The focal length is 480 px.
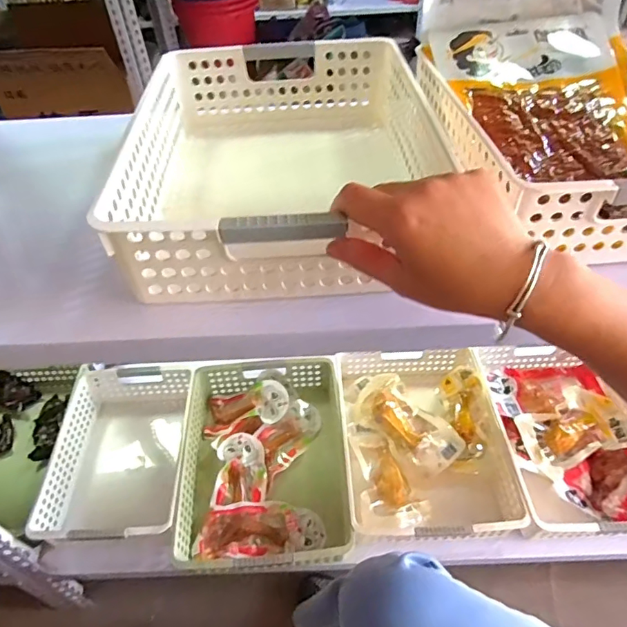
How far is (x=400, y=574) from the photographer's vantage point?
0.436 meters

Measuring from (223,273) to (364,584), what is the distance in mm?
320

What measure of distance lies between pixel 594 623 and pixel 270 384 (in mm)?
694

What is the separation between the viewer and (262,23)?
80.18 inches

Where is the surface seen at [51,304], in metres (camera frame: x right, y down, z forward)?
(-0.204, -0.007, 0.376)

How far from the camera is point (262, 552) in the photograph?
2.390 ft

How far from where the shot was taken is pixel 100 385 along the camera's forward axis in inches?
36.73

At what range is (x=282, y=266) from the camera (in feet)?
1.125

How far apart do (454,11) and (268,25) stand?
1836 millimetres

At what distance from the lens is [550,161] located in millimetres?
426

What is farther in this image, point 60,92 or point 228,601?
point 60,92

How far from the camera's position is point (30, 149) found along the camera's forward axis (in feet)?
1.908

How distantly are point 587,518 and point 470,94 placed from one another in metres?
0.646

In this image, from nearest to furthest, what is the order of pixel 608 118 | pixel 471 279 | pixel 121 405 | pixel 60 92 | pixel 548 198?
pixel 471 279 → pixel 548 198 → pixel 608 118 → pixel 121 405 → pixel 60 92

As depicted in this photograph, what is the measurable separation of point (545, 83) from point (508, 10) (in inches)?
3.95

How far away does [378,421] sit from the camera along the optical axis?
0.842 m

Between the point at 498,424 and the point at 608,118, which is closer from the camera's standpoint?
the point at 608,118

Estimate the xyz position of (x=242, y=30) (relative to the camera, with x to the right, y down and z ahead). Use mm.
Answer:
(-286, -1141, 1947)

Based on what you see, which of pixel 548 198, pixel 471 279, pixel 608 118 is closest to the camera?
pixel 471 279

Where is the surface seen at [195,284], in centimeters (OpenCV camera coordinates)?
(-8.6, -2.1, 35.1)

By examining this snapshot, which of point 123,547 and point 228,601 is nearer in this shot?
point 123,547

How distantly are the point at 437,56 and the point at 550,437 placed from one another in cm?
63.7

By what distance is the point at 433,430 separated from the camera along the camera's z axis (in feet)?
2.714
